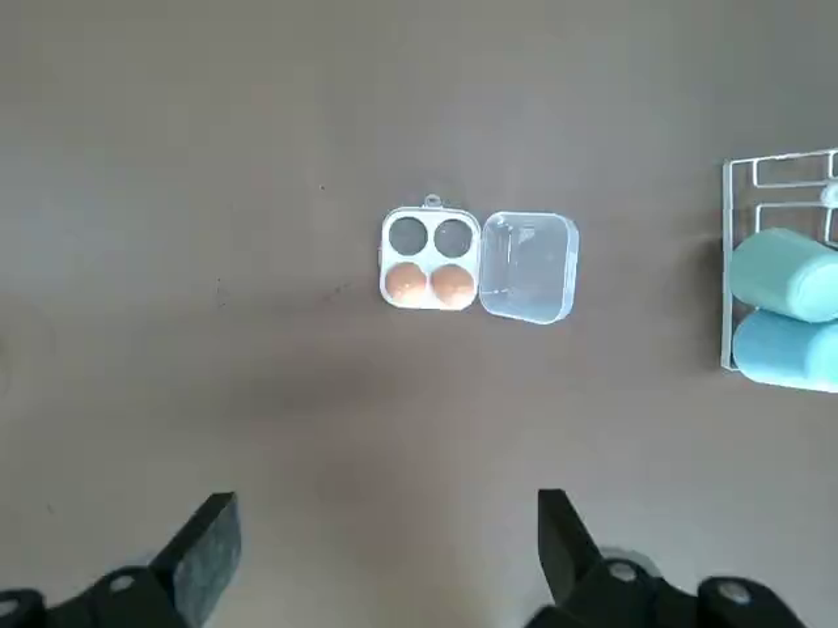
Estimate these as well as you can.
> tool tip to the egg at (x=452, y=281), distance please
Around 0.368 metres, I'd say.
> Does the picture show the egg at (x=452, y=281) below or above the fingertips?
In the picture, the egg at (x=452, y=281) is above the fingertips.
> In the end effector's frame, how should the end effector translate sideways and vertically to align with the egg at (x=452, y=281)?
It's 0.039 metres right and 0.048 metres up in the gripper's frame.
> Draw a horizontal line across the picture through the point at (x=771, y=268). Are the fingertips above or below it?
The fingertips appear below the point at (x=771, y=268) in the picture.
